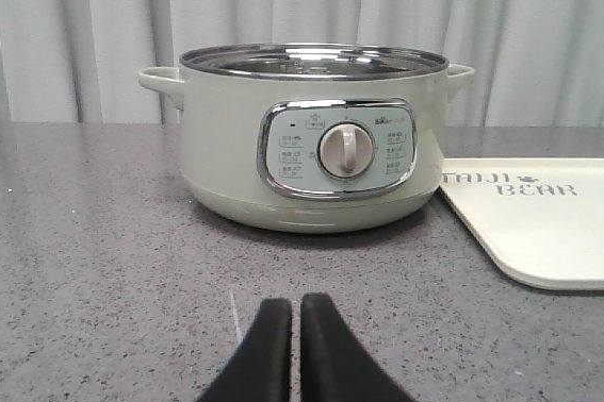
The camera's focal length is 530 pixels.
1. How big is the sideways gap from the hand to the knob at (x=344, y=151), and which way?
right: 0.042 metres
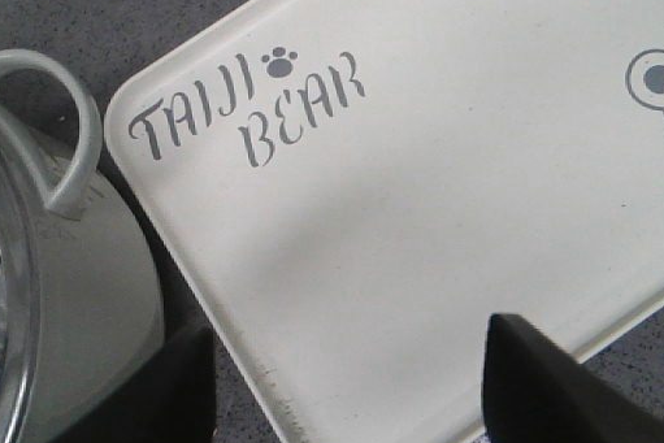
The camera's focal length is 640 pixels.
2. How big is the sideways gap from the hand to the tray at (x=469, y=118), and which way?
right: 0.073 metres
